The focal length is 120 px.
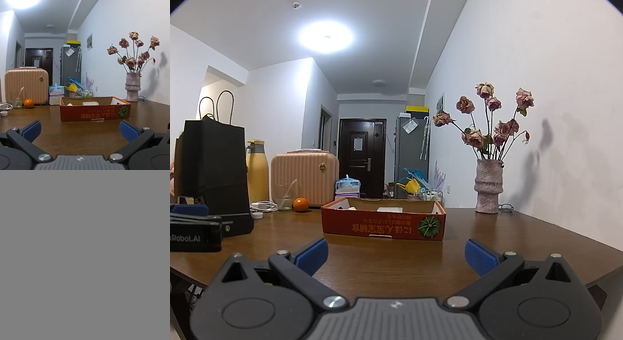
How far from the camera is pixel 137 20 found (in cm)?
113.2

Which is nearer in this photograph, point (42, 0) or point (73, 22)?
point (42, 0)

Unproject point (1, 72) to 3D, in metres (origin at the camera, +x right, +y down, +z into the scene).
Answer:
(-1.963, -0.319, 2.433)

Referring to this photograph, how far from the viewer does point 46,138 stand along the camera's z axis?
13.55 inches

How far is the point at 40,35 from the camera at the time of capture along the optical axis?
443.1 cm

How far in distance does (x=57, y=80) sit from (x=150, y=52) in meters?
4.36

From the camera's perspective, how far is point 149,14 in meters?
0.93

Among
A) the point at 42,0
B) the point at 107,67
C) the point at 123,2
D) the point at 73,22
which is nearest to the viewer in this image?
the point at 123,2

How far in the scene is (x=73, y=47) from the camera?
3.46 m

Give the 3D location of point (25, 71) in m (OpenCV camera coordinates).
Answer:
(-0.382, -0.088, 0.719)

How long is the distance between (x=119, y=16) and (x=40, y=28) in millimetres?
3455

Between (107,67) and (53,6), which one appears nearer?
(107,67)

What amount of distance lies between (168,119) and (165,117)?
0.129ft

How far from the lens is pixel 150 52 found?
3.322 ft

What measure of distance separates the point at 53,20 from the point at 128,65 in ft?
11.34

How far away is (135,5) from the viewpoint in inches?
43.76

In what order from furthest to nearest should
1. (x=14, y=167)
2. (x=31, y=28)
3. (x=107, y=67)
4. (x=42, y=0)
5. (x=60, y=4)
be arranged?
(x=31, y=28)
(x=60, y=4)
(x=42, y=0)
(x=107, y=67)
(x=14, y=167)

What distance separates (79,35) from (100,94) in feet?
7.55

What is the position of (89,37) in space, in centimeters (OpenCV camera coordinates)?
(11.7, -107.1, 266.7)

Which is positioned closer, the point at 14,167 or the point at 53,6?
the point at 14,167

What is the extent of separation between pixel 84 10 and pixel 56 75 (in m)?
3.00

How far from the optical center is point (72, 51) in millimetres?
3394

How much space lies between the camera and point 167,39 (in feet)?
2.57
